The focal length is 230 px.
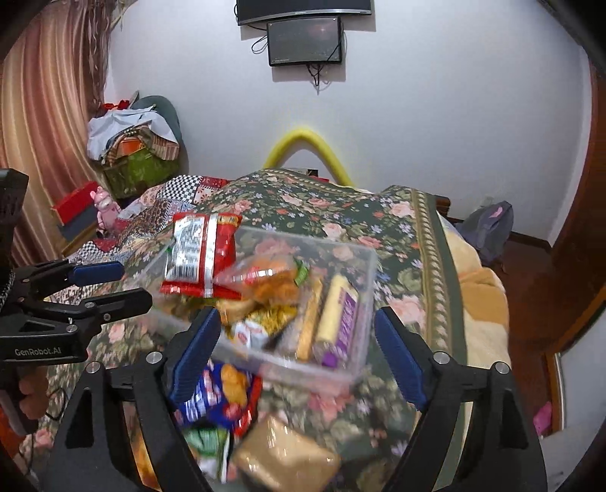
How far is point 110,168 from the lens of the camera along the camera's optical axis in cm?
111.5

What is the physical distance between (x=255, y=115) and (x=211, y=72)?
0.441 metres

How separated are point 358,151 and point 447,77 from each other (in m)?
0.729

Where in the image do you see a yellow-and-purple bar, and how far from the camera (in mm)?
[341,318], 232 mm

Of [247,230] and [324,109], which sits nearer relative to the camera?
[247,230]

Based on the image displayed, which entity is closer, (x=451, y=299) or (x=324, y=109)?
(x=451, y=299)

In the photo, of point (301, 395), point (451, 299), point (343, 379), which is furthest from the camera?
point (451, 299)

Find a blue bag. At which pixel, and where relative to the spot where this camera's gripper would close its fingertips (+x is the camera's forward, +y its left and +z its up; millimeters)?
(219,394), offset (34, 65, -83)

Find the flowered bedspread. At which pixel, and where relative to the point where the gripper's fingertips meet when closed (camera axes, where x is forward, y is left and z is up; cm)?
(398, 235), offset (28.7, -19.4, 6.7)

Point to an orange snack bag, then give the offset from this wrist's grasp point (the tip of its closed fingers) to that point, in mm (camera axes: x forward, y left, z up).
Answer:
(276, 282), offset (105, 21, 5)

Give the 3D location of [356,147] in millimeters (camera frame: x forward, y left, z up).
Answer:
(1229, -350, 603)

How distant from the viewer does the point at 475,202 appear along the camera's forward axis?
1188mm

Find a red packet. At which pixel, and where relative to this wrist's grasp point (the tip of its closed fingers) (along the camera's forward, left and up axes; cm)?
[200, 257], offset (11.5, 10.6, 2.9)

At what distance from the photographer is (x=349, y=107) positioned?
108.7cm

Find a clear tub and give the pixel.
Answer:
(352, 298)

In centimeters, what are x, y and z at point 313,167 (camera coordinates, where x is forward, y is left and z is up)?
(137.7, -10.7, 51.6)

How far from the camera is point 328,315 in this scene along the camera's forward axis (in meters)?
0.232

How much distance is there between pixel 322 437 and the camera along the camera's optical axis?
0.162 m

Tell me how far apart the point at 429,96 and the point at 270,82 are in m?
0.888

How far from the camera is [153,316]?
19.7cm

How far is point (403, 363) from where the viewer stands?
7.7 cm

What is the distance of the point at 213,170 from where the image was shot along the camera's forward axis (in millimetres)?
1562

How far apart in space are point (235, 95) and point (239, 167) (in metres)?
0.497
